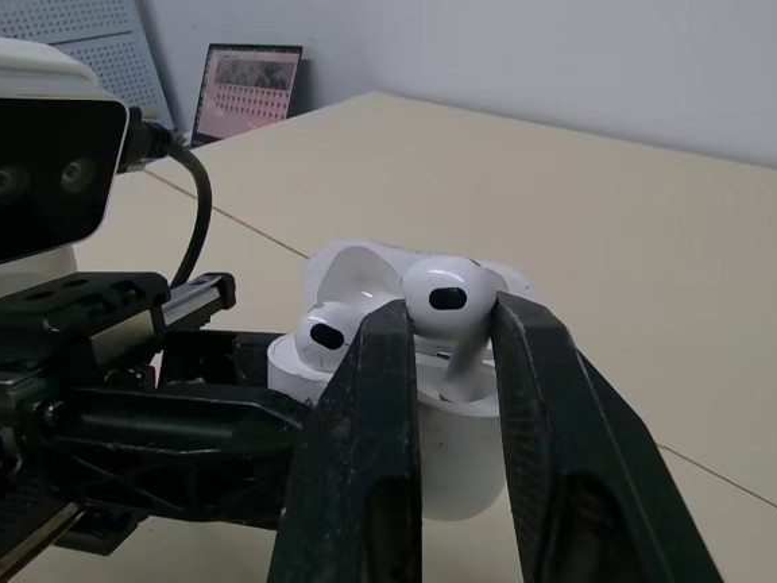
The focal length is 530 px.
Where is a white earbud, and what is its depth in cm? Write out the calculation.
Location: (451, 293)
Opposite edges: (449, 257), (449, 400)
Apparent size = 400 − 257 = 143 px
Real size ≈ 2.7 cm
Distance from the camera = focal length × real size ÷ apparent size = 530 × 2.7 ÷ 143 = 10.0 cm
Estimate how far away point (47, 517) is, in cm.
10.3
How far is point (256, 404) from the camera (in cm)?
9.8
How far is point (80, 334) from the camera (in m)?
0.109
